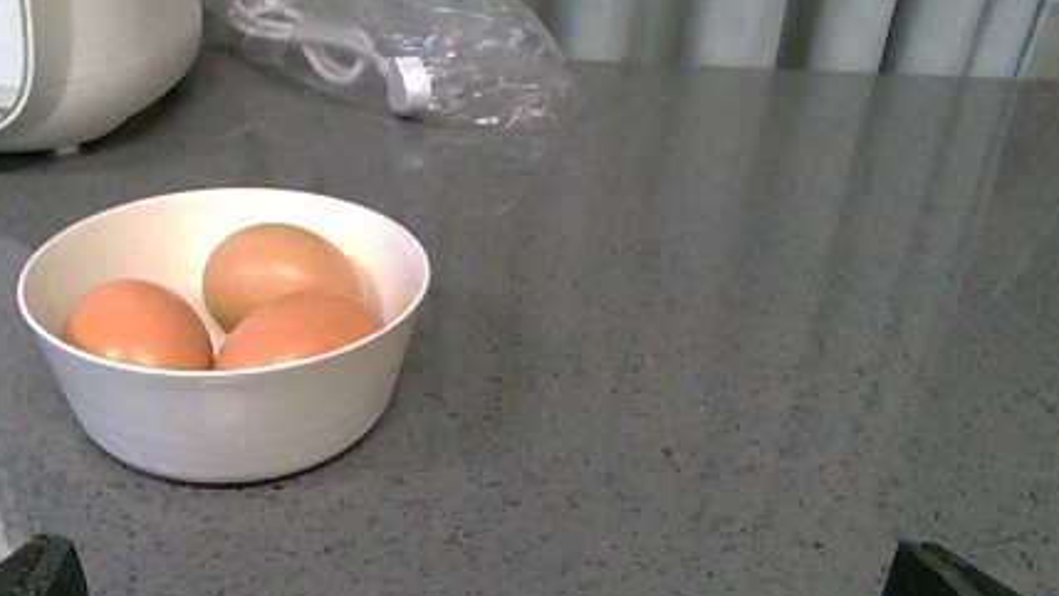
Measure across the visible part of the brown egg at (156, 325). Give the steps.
Actual size ≈ 3.9 cm
Edge pixels: (70, 313), (205, 332)
Size in the image = √((205 - 70)² + (332 - 313)²) = 136 px
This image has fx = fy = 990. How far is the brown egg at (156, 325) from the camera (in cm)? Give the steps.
Depth = focal length · actual size / size in the image = 990 · 3.9 / 136 = 28.4 cm
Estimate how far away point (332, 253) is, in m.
0.319
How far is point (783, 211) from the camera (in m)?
0.461
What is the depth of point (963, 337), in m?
0.359
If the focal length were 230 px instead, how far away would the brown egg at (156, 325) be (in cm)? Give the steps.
Depth = focal length · actual size / size in the image = 230 · 3.9 / 136 = 6.6 cm
